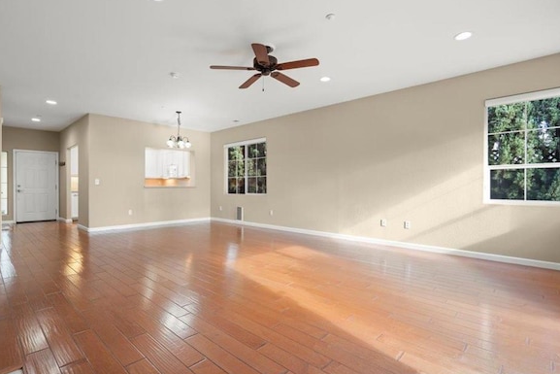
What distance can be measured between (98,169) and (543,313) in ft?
25.7

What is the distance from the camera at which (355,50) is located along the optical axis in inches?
138

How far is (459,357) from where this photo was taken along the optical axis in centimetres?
179

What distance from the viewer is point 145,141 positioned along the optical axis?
7.35 meters

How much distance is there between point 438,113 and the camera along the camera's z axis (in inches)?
176

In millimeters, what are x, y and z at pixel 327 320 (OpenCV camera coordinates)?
(383, 1072, 2266)

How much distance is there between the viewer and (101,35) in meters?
3.11

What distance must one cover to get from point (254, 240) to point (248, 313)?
3155 millimetres

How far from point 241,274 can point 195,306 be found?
3.12ft

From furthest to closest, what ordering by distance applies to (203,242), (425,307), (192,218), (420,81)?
(192,218), (203,242), (420,81), (425,307)

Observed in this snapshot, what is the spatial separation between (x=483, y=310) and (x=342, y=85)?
3675 mm

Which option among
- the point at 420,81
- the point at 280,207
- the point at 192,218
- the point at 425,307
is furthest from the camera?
the point at 192,218

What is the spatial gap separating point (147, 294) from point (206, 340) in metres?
1.13

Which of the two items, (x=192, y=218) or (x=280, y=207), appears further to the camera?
(x=192, y=218)

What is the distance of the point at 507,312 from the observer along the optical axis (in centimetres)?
244

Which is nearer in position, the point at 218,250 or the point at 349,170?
the point at 218,250

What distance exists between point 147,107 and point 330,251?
4818 mm

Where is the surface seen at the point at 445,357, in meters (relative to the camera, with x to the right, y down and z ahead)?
(1.04, 1.07, 1.78)

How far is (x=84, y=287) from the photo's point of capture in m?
2.92

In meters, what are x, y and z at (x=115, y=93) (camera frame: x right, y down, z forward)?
(-3.03, -1.71, 5.08)

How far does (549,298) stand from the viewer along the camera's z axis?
2726 millimetres

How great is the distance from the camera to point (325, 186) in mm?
5891

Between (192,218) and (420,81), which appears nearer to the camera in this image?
(420,81)
